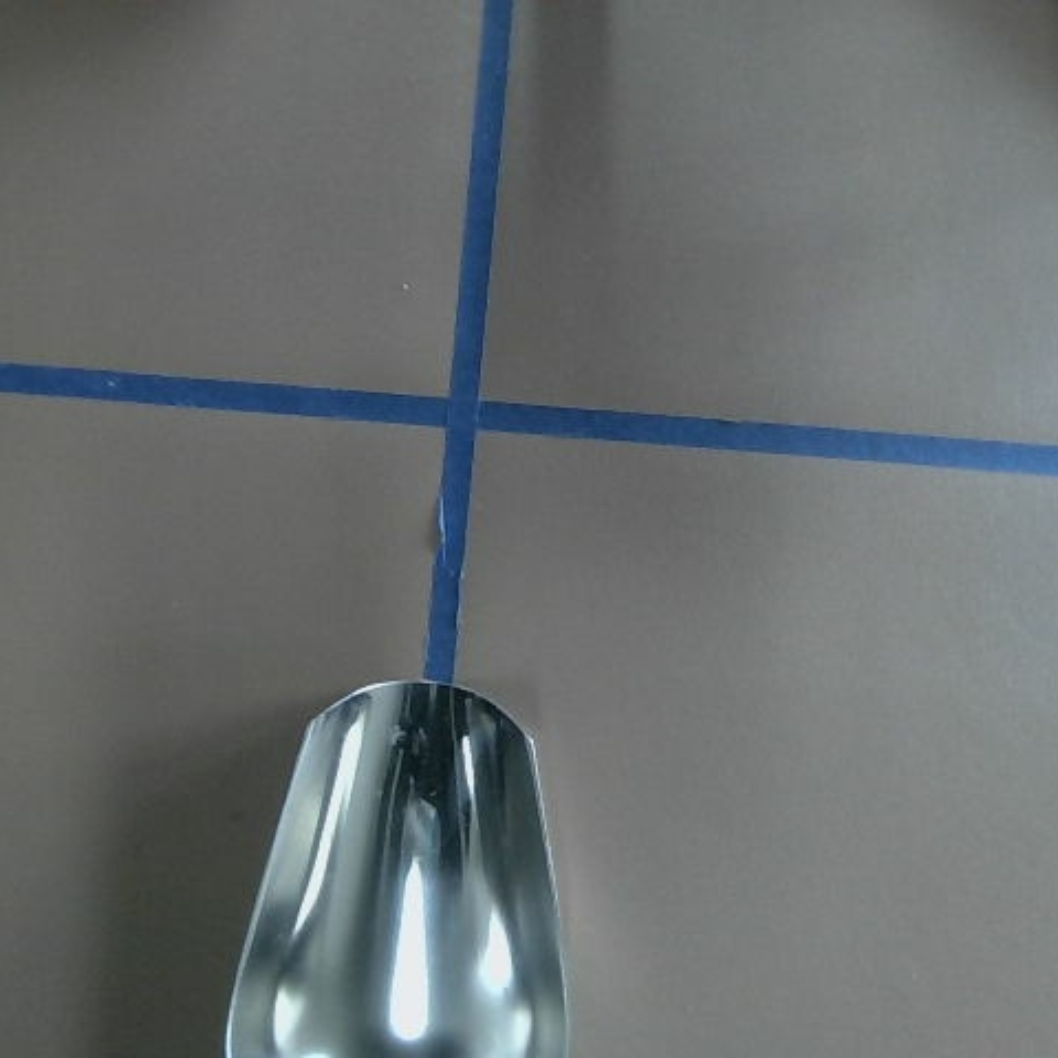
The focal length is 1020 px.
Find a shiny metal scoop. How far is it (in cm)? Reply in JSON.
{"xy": [404, 931], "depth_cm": 31.0}
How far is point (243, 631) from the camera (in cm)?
33.9
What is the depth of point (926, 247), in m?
0.344
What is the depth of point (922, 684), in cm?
33.4
